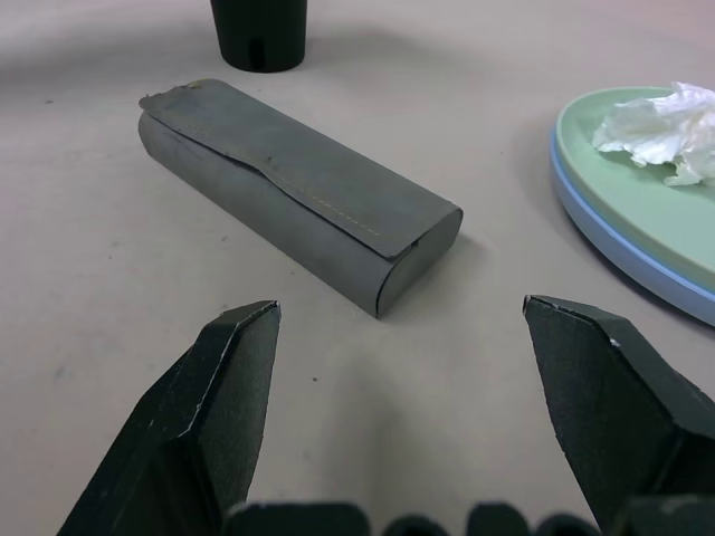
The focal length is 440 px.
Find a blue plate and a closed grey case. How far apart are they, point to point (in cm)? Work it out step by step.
Blue plate: pixel (609, 233), depth ≈ 17.3 cm
Closed grey case: pixel (296, 184), depth ≈ 17.1 cm
Difference in the image plane ≈ 12.4 cm
Depth difference = 17.3 − 17.1 = 0.2 cm
Distance = √(difference in the image plane² + depth difference²) = √(12.4² + 0.2²) = 12.4 cm
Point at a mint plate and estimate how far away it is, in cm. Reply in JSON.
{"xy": [637, 201], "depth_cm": 22.1}
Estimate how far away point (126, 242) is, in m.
0.185
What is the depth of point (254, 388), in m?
0.084
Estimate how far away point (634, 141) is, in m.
0.222
